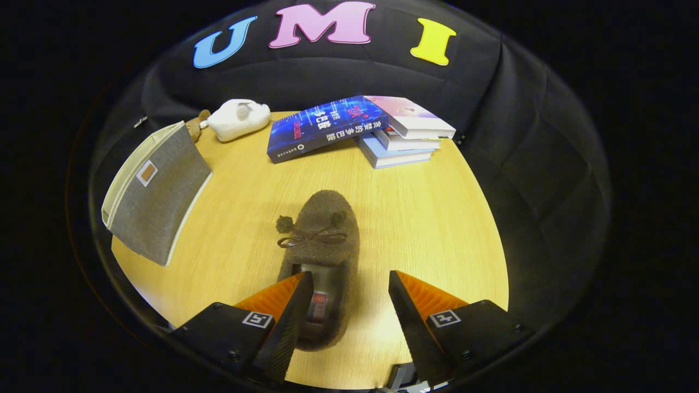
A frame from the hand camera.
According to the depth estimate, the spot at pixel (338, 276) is 15.5 cm from the camera.
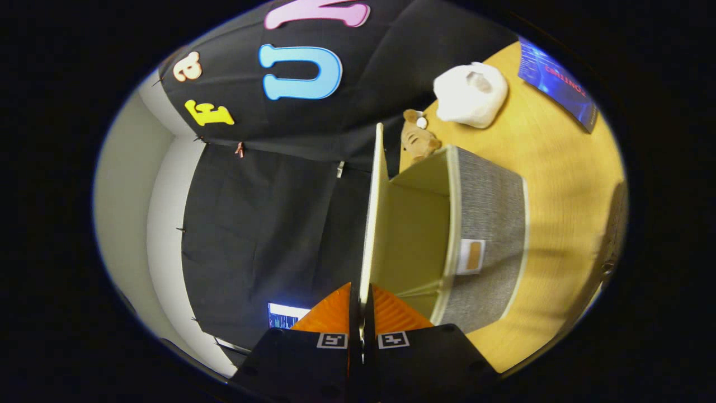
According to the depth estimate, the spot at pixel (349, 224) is 106.2 cm from the camera.
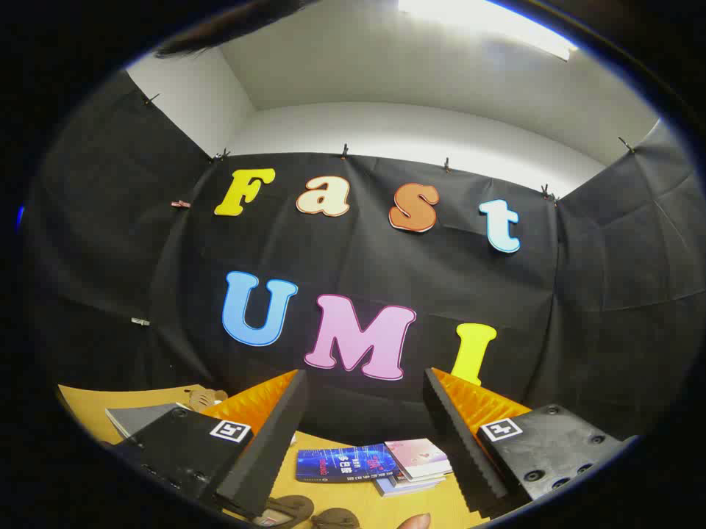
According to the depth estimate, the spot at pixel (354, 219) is 100.5 cm from the camera.
